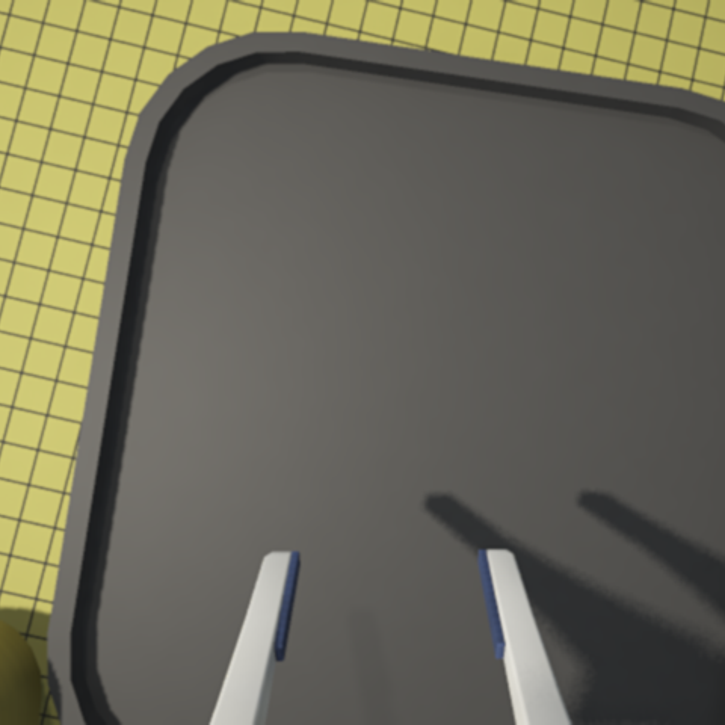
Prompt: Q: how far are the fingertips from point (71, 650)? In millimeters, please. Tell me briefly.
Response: From the end effector fingertips to point (71, 650) it is 115 millimeters.

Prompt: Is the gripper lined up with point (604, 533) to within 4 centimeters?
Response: no

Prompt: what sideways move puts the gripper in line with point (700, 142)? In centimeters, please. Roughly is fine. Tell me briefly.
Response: The TCP must translate sideways to align with point (700, 142), by 11 centimeters right.

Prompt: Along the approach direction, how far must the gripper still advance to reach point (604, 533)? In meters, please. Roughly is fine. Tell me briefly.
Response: Measured along the approach axis, the fingertips are short of point (604, 533) by 0.04 meters.

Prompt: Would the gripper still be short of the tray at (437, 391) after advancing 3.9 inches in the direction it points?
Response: no

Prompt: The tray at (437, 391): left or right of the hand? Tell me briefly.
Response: Compared with the jaws, the tray at (437, 391) is off to the right.

